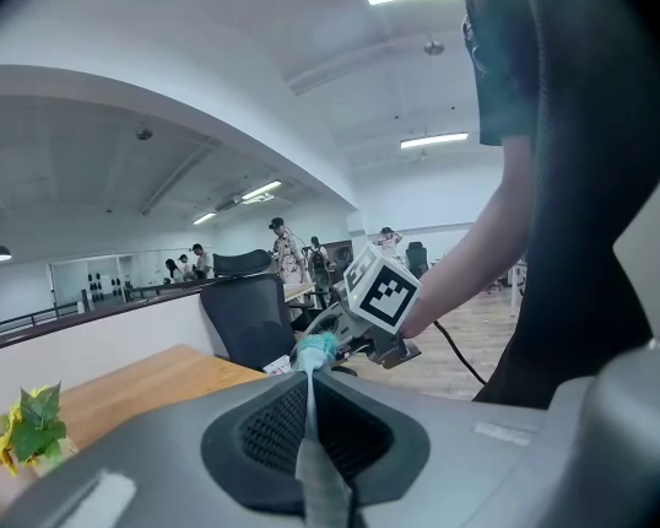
Query: which is nearer, point (236, 226) or point (438, 376)
1) point (438, 376)
2) point (236, 226)
Result: 1
Query: which is nearer, point (214, 122) or point (187, 227)
1) point (214, 122)
2) point (187, 227)
Result: 1
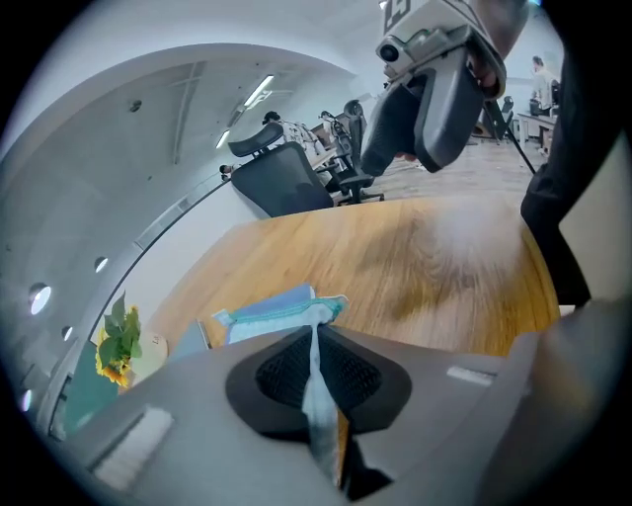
Query: which is nearer, the pouch near (269, 317) or point (244, 180)
1) the pouch near (269, 317)
2) point (244, 180)
Result: 1
Query: which is nearer, point (401, 237) or point (397, 145)
1) point (401, 237)
2) point (397, 145)
Result: 2
